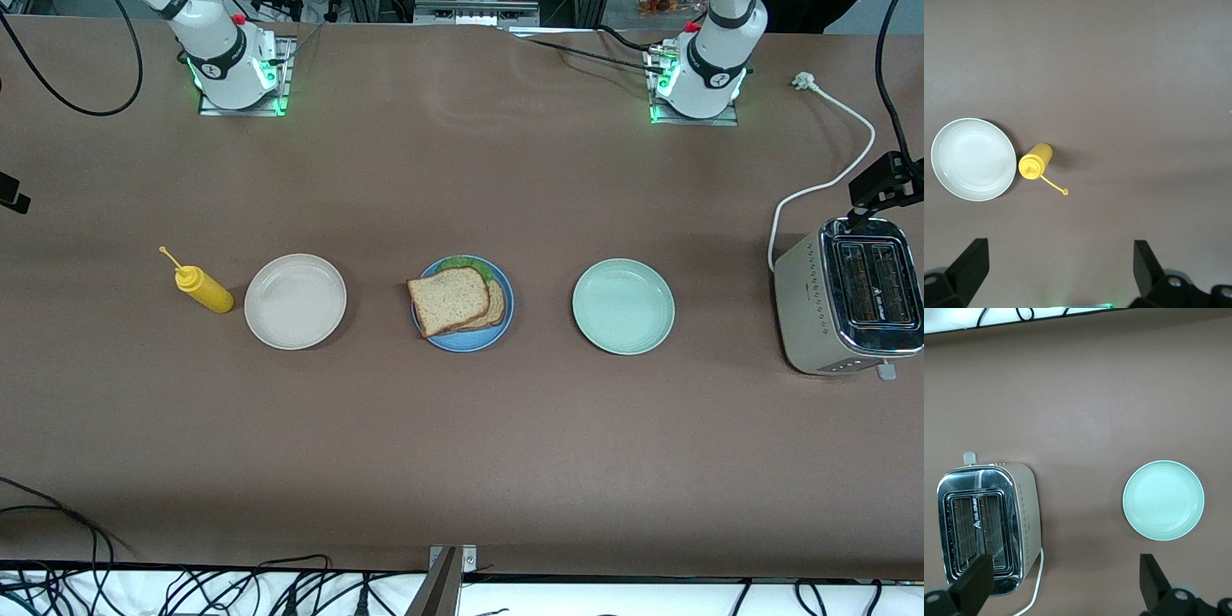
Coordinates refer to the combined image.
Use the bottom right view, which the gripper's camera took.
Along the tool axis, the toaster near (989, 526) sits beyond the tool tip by 31 cm.
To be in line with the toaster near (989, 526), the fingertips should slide 17 cm left.
